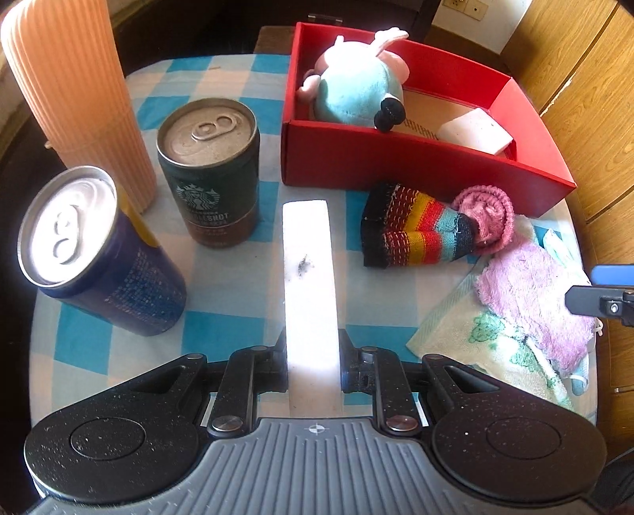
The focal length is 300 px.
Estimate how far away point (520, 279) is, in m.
0.20
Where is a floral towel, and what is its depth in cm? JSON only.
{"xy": [491, 349], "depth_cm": 19.0}
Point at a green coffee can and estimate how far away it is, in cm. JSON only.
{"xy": [210, 174], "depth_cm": 12.7}
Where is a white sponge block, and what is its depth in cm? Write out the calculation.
Location: (309, 277)
Endpoints: (285, 311), (337, 308)
Apparent size = √((337 - 285)² + (311 - 308)²) = 52 px
Physical size ≈ 1.9 cm
Distance from the camera = focal length · physical size / apparent size = 300 · 1.9 / 52 = 11.0 cm
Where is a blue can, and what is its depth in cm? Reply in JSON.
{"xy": [95, 254], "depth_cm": 8.0}
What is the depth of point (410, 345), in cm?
19.8
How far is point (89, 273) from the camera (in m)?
0.08
